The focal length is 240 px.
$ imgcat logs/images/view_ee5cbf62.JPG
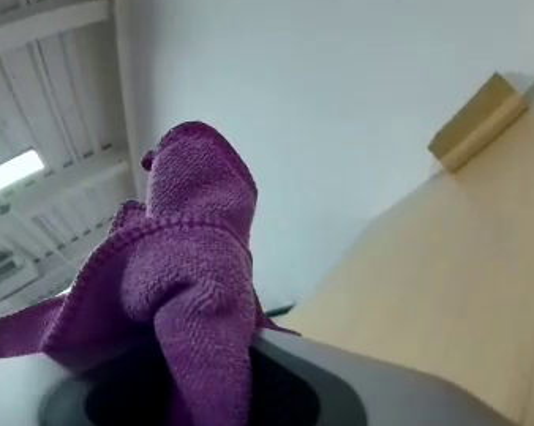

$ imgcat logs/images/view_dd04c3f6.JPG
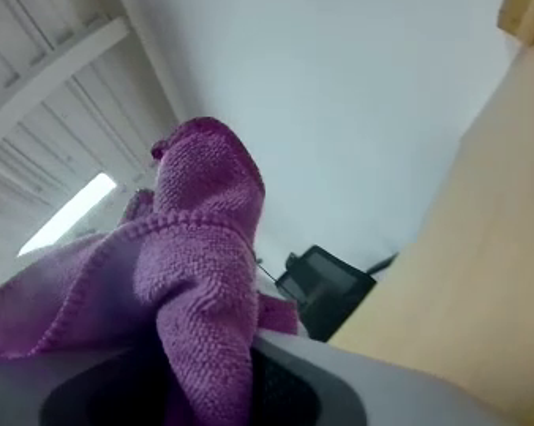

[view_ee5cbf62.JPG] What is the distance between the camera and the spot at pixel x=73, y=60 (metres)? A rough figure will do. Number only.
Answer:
1.3
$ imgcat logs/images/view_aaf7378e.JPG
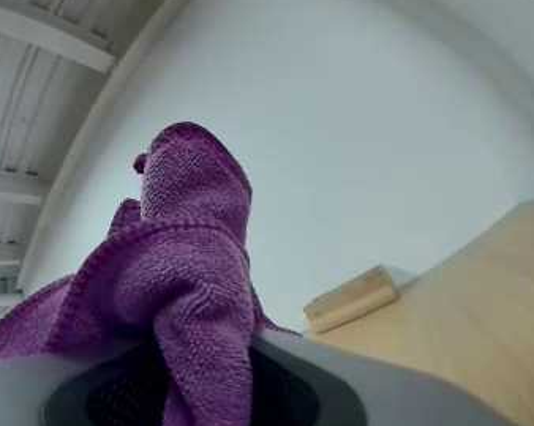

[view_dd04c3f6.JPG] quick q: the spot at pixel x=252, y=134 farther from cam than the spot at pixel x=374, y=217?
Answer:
Yep.
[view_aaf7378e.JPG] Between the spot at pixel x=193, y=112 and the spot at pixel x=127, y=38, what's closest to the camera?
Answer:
spot at pixel x=193, y=112
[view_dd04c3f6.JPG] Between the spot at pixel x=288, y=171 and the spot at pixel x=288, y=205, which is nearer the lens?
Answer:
spot at pixel x=288, y=171
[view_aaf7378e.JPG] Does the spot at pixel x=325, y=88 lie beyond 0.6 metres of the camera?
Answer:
Yep.
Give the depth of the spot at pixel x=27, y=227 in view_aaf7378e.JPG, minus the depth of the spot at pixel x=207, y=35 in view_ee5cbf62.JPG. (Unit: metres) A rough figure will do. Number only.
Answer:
1.3
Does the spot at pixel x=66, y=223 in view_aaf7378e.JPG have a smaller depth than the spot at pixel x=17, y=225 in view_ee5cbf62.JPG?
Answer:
Yep.
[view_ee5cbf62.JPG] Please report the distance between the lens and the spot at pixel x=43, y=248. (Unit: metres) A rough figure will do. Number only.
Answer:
2.6
